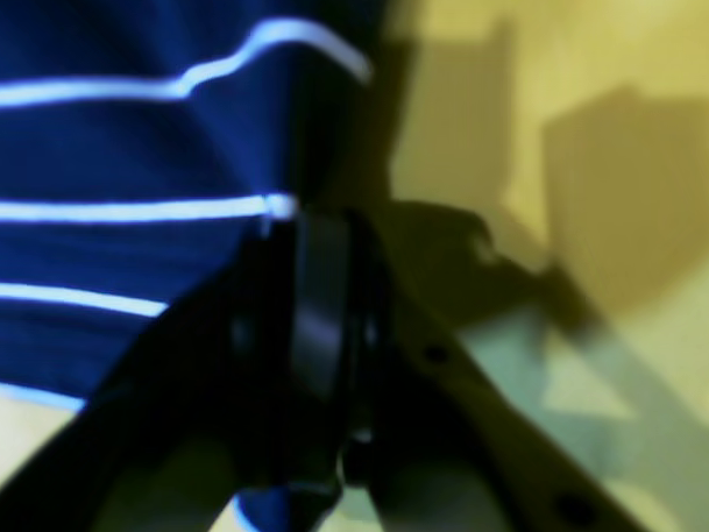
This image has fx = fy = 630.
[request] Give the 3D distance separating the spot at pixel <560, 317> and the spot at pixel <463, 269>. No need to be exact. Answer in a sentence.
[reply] The estimated distance from the spot at pixel <463, 269> to the spot at pixel <560, 317> is 23 mm.
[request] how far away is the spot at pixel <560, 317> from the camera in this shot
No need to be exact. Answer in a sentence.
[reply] Relative to the camera, the spot at pixel <560, 317> sits at a depth of 139 mm.
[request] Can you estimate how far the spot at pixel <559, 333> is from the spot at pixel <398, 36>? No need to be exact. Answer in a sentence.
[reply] The estimated distance from the spot at pixel <559, 333> to the spot at pixel <398, 36> is 71 mm.
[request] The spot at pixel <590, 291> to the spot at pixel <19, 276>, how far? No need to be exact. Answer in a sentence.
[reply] The distance separating the spot at pixel <590, 291> and the spot at pixel <19, 276> is roughly 134 mm.
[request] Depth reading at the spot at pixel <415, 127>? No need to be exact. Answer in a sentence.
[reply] The camera is separated from the spot at pixel <415, 127> by 133 mm.
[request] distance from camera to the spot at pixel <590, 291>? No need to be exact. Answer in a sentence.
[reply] Looking through the camera, the spot at pixel <590, 291> is about 136 mm away.
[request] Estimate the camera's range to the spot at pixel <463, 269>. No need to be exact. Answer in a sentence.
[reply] Along the camera's viewing axis, the spot at pixel <463, 269> is 141 mm out.
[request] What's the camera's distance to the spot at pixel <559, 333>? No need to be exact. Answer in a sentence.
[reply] The camera is separated from the spot at pixel <559, 333> by 140 mm.
